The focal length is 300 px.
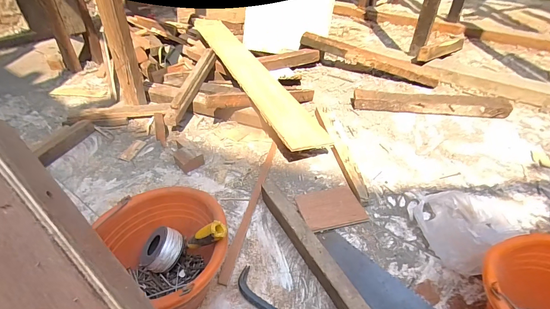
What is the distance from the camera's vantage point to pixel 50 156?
2.895 feet

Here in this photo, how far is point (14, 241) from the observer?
16.9 cm

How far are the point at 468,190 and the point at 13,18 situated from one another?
7.287 feet

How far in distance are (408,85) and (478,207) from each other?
2.450ft

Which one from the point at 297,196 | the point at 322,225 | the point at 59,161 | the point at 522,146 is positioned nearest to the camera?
the point at 322,225

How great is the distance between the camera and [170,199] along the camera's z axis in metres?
0.61

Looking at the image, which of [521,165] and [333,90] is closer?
[521,165]

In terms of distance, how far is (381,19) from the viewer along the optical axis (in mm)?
2067

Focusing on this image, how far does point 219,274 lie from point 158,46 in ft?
3.84

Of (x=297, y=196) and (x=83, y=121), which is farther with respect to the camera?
(x=83, y=121)

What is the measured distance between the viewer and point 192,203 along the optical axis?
61.0 cm

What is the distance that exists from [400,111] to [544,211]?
0.52 m

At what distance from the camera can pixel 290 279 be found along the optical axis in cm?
64.1

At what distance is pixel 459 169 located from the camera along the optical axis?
91.9 cm

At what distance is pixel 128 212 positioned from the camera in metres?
0.59

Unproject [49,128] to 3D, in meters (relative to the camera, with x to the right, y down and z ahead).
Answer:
(-0.784, -0.089, 1.038)

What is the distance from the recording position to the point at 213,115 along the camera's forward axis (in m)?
1.11

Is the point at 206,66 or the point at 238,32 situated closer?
the point at 206,66

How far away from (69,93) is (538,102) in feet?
6.01

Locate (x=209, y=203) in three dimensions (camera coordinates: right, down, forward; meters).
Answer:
(-0.130, 0.096, 0.593)

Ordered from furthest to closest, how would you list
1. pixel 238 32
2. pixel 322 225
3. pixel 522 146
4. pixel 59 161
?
1. pixel 238 32
2. pixel 522 146
3. pixel 59 161
4. pixel 322 225

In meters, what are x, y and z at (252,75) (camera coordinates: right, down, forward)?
(-0.083, -0.281, 1.082)

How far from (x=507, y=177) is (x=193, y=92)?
3.363ft
